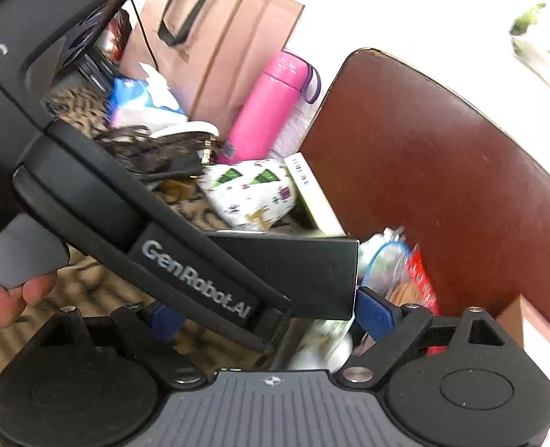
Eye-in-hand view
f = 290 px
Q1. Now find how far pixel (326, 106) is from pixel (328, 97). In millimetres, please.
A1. 14

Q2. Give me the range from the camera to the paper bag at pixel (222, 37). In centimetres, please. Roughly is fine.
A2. 34

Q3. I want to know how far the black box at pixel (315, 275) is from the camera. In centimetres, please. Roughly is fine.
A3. 13

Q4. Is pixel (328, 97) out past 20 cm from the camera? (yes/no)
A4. yes

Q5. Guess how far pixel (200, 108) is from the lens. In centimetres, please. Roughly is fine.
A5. 39

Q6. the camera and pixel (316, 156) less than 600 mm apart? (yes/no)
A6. yes

